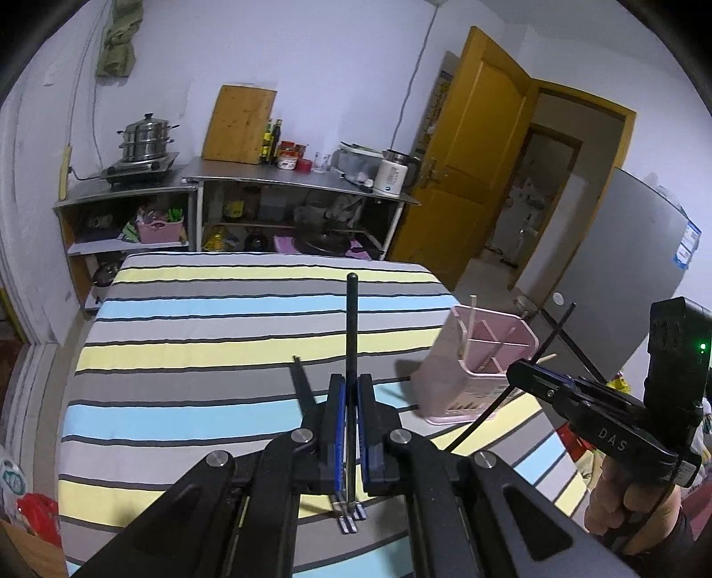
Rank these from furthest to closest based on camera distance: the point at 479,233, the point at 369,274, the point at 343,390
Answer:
the point at 479,233 > the point at 369,274 > the point at 343,390

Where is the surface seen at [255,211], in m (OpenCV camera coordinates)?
(-0.542, -0.552, 1.389)

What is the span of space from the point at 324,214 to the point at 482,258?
8.536ft

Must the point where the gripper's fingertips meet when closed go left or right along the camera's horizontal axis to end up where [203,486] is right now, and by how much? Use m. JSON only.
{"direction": "left", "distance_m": 0.038}

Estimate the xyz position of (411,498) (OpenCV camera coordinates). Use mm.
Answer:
(15, 49, 58)

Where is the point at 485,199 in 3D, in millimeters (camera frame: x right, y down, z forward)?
(969, -804, 1703)

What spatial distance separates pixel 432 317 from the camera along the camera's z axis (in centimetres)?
56.1

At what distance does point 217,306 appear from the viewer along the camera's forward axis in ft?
1.344

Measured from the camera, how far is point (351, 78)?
3.779 ft

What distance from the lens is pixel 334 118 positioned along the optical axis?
1.302 meters

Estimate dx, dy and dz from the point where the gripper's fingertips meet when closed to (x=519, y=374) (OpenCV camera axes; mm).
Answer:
(120, 11, 35)

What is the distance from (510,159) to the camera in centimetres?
152.5

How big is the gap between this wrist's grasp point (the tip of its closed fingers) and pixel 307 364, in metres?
0.256

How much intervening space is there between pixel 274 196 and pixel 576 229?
2.812 meters

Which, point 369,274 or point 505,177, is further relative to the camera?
point 505,177

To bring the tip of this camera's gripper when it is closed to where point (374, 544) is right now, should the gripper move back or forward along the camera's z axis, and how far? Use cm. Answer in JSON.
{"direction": "forward", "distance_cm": 7.3}

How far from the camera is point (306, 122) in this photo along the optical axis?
4.154ft

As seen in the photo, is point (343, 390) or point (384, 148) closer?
point (343, 390)

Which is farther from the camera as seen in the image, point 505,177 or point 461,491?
point 505,177

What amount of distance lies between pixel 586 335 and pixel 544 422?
2.517 ft

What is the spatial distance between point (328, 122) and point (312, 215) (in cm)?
58.1

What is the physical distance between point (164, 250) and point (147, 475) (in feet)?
3.606

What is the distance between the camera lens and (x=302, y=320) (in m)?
0.444

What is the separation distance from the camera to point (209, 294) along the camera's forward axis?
0.426 m

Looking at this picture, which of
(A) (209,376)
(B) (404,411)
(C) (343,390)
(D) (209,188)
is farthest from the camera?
(D) (209,188)

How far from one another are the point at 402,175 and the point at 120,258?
145.2 centimetres

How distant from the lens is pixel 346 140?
1.424 metres
